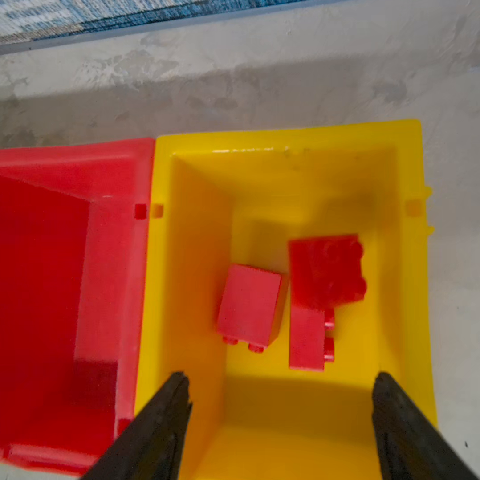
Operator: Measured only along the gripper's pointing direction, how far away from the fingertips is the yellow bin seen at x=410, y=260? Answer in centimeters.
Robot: Approx. 3.5 centimeters.
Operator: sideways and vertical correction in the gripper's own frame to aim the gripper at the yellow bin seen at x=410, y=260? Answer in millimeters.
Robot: Shift 51 millimeters to the right and 26 millimeters up.
